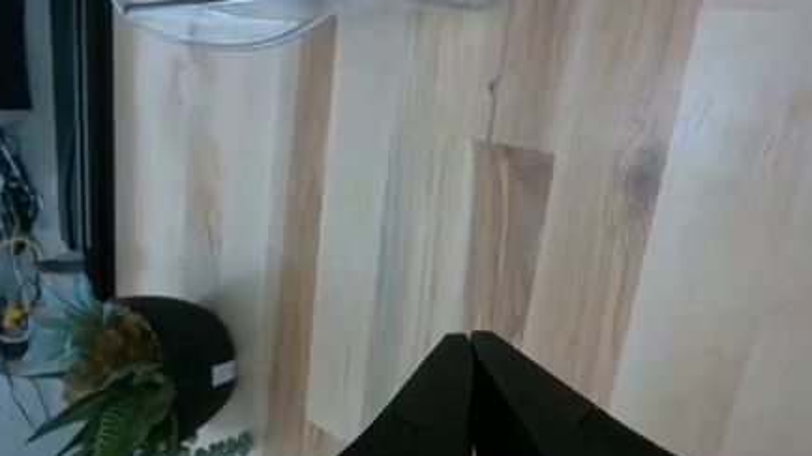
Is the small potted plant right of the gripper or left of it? That's left.
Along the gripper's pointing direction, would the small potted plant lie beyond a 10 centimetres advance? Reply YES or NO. YES.
